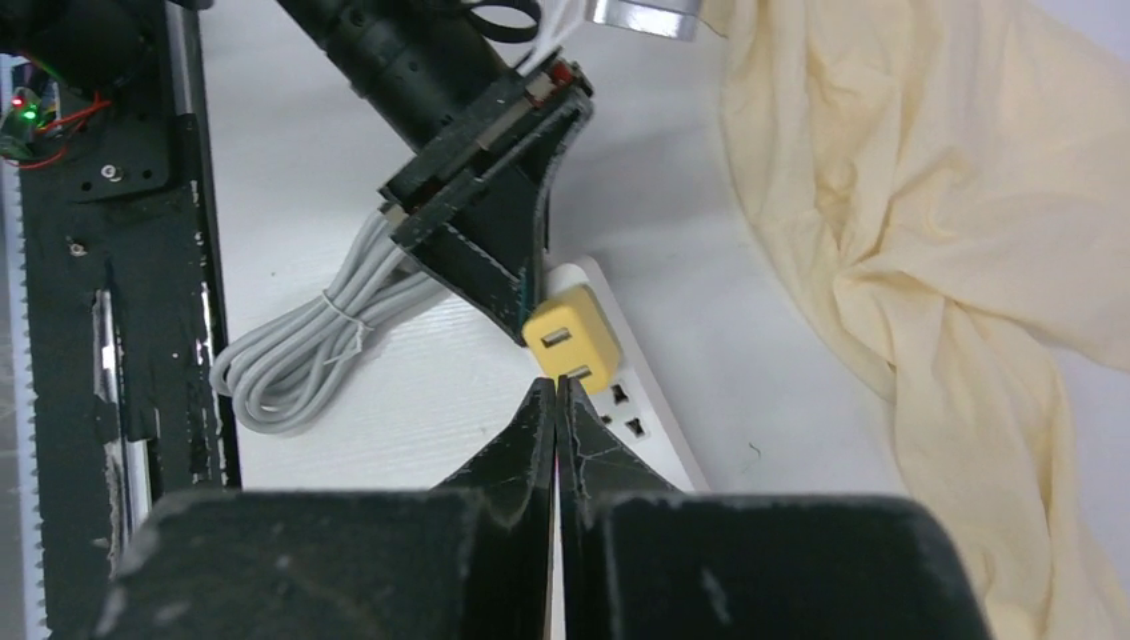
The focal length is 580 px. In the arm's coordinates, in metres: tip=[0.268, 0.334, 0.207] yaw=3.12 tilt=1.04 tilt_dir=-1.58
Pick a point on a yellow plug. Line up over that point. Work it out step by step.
Yellow plug: at (570, 340)
Going straight down, the gripper lands at: (566, 401)
Error right in the image ≈ 0.004 m
Error up in the image ≈ 0.023 m
Image right, in the arm's axes = (cos(yaw), sin(yaw)) = (cos(3.12), sin(3.12)) = (-1.000, 0.022)
Image up, in the arm's axes = (-sin(yaw), cos(yaw)) = (-0.022, -1.000)
Move = error right × image right + error up × image up = 0.004 × (-1.000, 0.022) + 0.023 × (-0.022, -1.000) = (-0.005, -0.023) m
Target = tip + move = (0.268, 0.334) + (-0.005, -0.023) = (0.263, 0.311) m
Length of the move = √((-0.005)² + (-0.023)²) = 0.024 m
Lined up already (within 0.02 m)? 0.024 ≥ 0.02, so no
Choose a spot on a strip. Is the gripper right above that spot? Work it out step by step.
Strip: at (646, 420)
Going straight down, the gripper lands at: (566, 401)
Error right in the image ≈ 0.042 m
Error up in the image ≈ -0.010 m
Image right, in the arm's axes = (cos(yaw), sin(yaw)) = (cos(3.12), sin(3.12)) = (-1.000, 0.022)
Image up, in the arm's axes = (-sin(yaw), cos(yaw)) = (-0.022, -1.000)
Move = error right × image right + error up × image up = 0.042 × (-1.000, 0.022) + (-0.010) × (-0.022, -1.000) = (-0.042, 0.011) m
Target = tip + move = (0.268, 0.334) + (-0.042, 0.011) = (0.226, 0.345) m
Length of the move = √((-0.042)² + 0.011²) = 0.043 m
Lined up (within 0.02 m)? 0.043 ≥ 0.02, so no
